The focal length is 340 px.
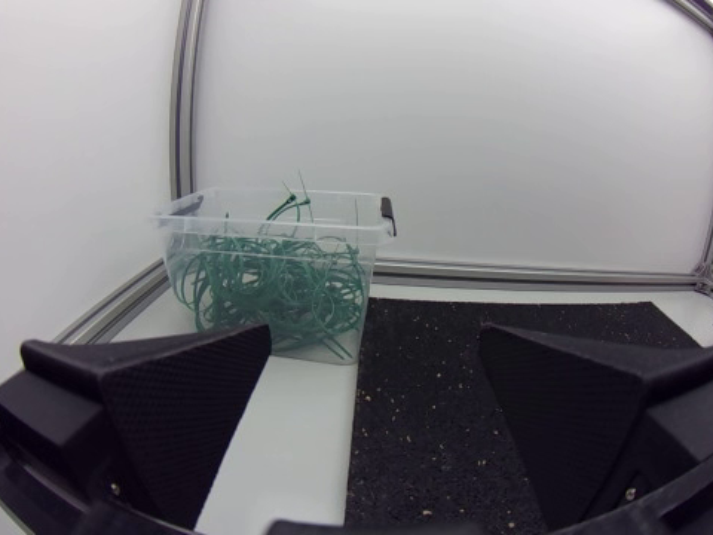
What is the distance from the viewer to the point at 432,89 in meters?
0.522

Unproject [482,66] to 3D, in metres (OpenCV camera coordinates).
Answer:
(0.223, -0.358, 0.495)

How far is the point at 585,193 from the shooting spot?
1.864 ft

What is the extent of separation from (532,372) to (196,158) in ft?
2.224

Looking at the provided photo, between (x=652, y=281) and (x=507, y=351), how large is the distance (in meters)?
0.833

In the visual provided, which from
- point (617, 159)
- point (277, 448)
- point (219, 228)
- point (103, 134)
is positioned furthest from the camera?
point (617, 159)

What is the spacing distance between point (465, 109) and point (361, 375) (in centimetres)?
47.4

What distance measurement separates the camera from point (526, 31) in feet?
1.489

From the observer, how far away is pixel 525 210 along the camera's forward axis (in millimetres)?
592

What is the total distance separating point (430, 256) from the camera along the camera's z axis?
63.9 cm

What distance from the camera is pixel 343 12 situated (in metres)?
0.474

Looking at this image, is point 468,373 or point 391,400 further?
point 468,373

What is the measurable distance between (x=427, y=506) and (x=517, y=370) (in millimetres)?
200

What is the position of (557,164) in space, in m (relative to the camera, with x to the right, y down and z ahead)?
(0.393, -0.197, 0.551)

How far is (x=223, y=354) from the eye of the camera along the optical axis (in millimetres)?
83

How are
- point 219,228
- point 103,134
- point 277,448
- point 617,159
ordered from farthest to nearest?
point 617,159, point 103,134, point 219,228, point 277,448

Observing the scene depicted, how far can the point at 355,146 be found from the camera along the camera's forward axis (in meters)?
0.572

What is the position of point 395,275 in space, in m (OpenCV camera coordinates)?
(0.072, 0.015, 0.614)

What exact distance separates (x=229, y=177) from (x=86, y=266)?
32.8 centimetres

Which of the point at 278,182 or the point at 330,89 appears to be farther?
the point at 278,182

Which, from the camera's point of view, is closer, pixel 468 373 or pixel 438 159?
pixel 468 373

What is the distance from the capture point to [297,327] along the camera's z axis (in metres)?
0.374

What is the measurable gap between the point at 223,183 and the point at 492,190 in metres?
0.518
